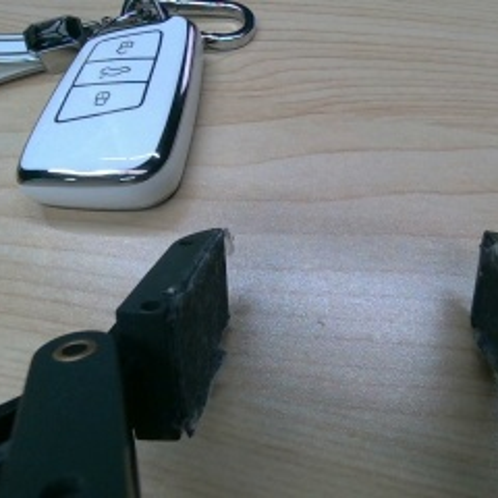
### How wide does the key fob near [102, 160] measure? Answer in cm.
3.9 cm

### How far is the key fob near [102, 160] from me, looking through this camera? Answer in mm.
112 mm

